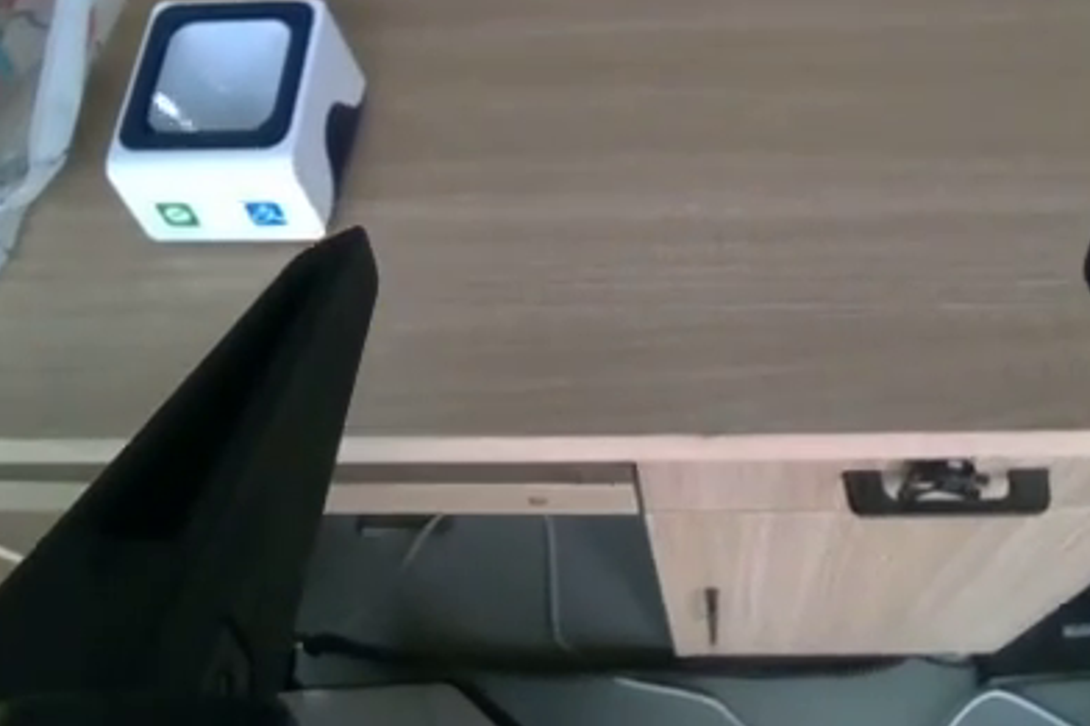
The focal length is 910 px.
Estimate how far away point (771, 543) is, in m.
0.608
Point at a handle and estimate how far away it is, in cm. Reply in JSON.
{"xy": [941, 488], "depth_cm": 46.4}
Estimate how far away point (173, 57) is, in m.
0.450
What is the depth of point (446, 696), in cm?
102.0
